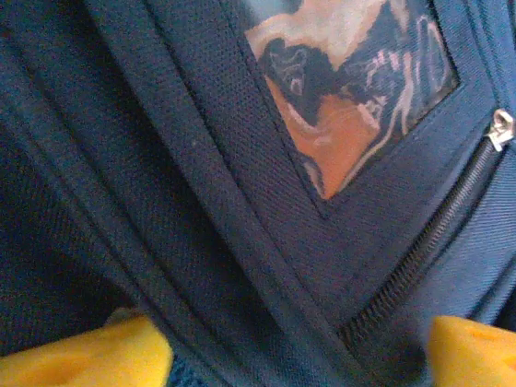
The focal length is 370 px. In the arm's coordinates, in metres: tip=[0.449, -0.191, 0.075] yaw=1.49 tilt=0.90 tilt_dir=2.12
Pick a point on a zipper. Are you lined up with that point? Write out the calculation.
Zipper: at (433, 245)
Spot straight below the gripper: (298, 333)
Offset right in the image ≈ 0.054 m
Offset up in the image ≈ 0.019 m
Image right, in the arm's axes = (cos(yaw), sin(yaw)) = (cos(1.49), sin(1.49)) = (0.081, 0.997)
Image up, in the arm's axes = (-sin(yaw), cos(yaw)) = (-0.997, 0.081)
Move = offset right * image right + offset up * image up = 0.054 * (0.081, 0.997) + 0.019 * (-0.997, 0.081) = (-0.015, 0.055) m
Goal = tip + move = (0.449, -0.191) + (-0.015, 0.055) = (0.434, -0.136) m
Distance to move = sqrt((-0.015)^2 + 0.055^2) = 0.057 m
Lined up (within 0.02 m)? 0.057 >= 0.02, so no
